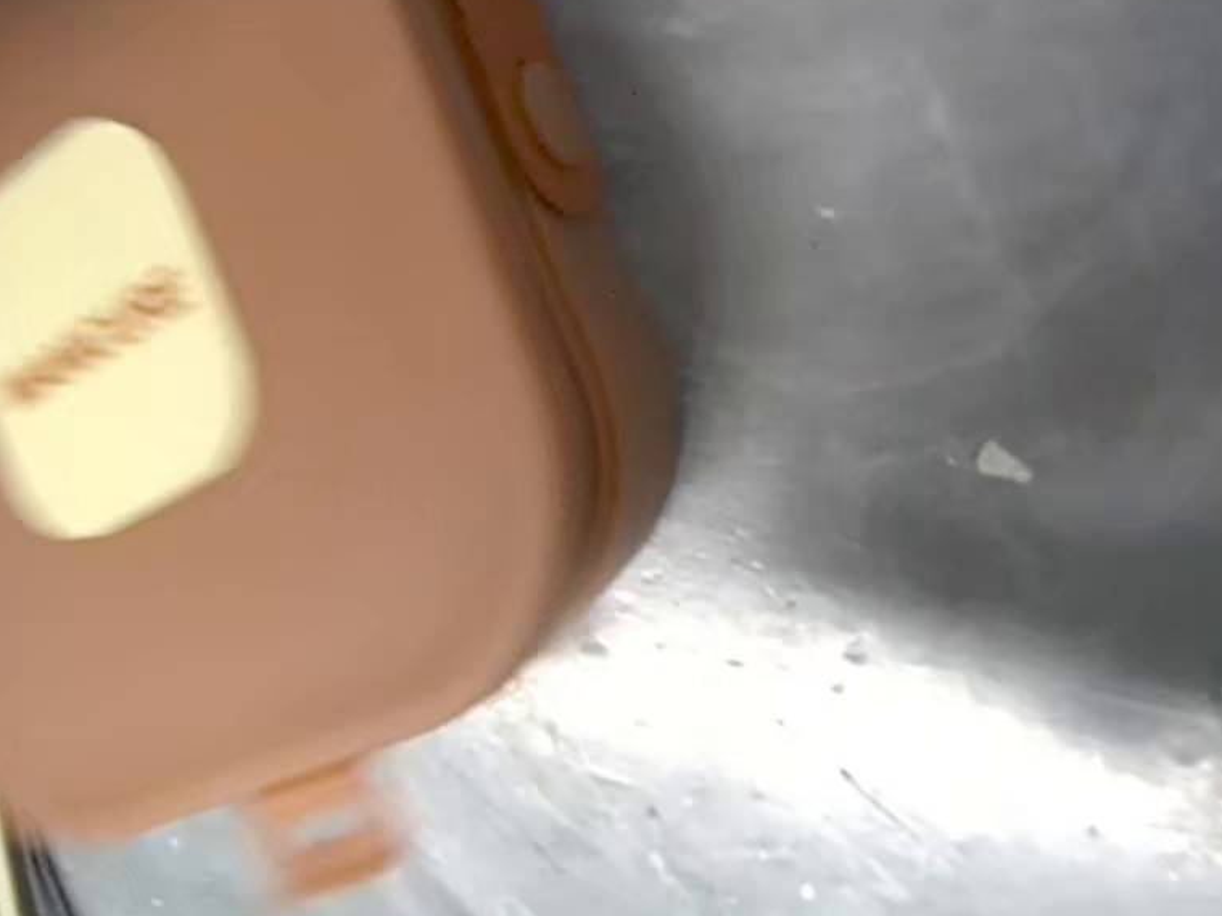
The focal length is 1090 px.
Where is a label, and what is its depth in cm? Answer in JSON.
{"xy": [90, 311], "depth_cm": 11.9}
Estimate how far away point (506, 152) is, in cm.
10.9
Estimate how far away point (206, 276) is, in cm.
11.3
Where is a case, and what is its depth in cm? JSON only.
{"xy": [240, 404], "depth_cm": 11.4}
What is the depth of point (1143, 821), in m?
0.13
